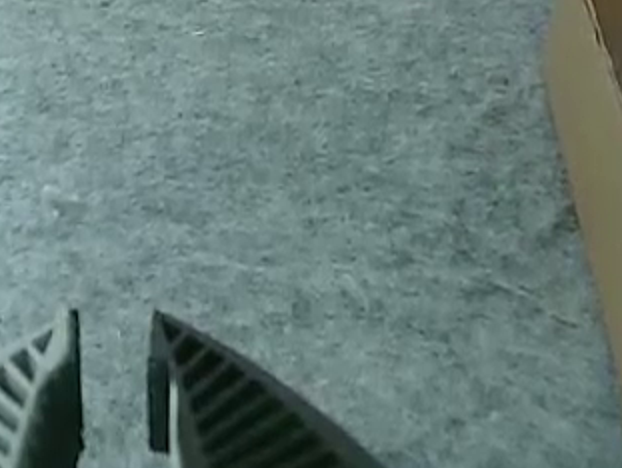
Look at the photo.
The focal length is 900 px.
Could you figure out which of point 261,407 and point 575,261 is farther away? Answer in JSON.
Answer: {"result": "point 575,261"}
How far are point 575,261 and point 475,109 from each other? [inches] Answer in JSON.
Answer: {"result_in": 2.8}
How far does point 107,299 lie from the point of view of this shot? [inches] Answer in JSON.
Answer: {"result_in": 10.5}
Which object has the greater depth, point 477,347 or point 475,109? Answer in JSON.
Answer: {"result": "point 475,109"}
